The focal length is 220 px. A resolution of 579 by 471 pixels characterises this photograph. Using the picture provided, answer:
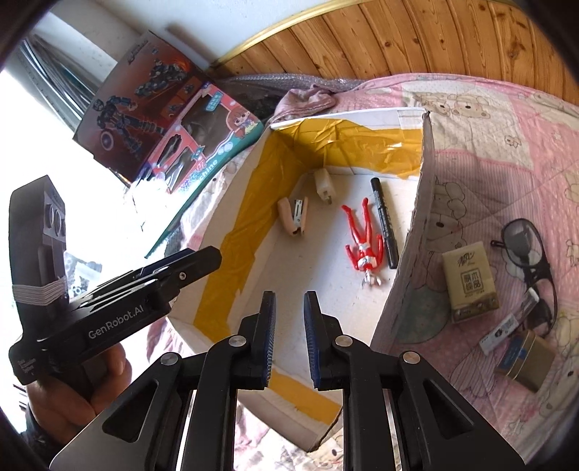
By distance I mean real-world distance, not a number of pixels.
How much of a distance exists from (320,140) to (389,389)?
29.8 centimetres

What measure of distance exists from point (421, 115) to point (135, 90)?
75.9 cm

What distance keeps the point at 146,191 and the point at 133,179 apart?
11.2 cm

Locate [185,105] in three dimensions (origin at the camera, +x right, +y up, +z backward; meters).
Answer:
(-0.316, 0.419, -0.554)

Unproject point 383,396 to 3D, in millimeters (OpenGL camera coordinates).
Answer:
(28, -44, -48)

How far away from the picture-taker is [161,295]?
3.98 inches

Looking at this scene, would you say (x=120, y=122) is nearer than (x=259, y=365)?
No

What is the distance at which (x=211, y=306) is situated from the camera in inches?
11.32

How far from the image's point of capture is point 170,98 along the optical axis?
20.83 inches

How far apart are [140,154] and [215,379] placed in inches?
30.92

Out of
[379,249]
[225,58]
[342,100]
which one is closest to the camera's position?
[379,249]

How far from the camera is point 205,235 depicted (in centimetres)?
26.7

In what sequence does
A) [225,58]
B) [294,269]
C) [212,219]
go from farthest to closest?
1. [225,58]
2. [294,269]
3. [212,219]

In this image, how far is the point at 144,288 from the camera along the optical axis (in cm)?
9.2

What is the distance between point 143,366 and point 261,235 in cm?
48.5

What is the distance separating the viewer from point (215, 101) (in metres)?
0.502

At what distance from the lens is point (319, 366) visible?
0.068 m

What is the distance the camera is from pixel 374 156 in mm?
269

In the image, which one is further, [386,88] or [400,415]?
[386,88]

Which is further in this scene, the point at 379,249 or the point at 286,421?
the point at 379,249

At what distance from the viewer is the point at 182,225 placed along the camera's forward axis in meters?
0.513

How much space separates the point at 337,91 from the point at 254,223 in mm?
421

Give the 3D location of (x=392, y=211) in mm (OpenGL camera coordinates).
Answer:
(141, 39, -270)
